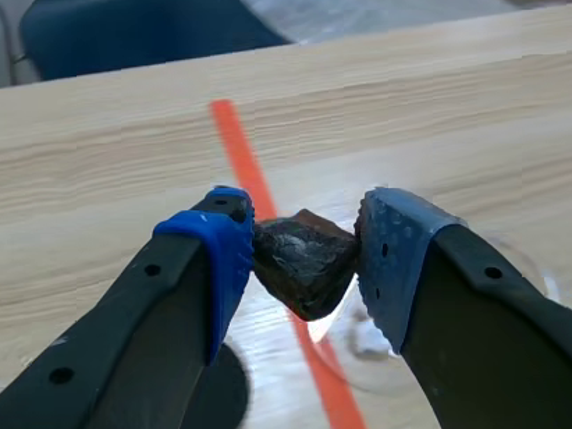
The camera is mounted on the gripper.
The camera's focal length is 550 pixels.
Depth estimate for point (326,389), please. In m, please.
around 0.346 m
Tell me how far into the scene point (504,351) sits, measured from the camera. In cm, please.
around 9.3 cm
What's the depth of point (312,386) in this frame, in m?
around 0.346 m
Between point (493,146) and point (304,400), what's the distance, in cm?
around 28.9 cm
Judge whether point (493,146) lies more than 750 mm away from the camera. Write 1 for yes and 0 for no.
0
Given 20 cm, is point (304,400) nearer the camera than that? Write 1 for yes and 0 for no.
0
